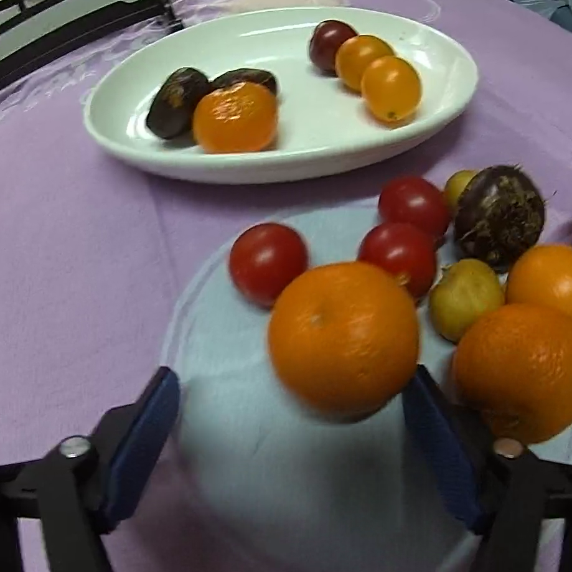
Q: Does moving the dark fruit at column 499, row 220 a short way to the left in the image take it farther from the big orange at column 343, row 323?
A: No.
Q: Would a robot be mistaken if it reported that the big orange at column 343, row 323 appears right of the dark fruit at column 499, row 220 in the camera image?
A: Yes.
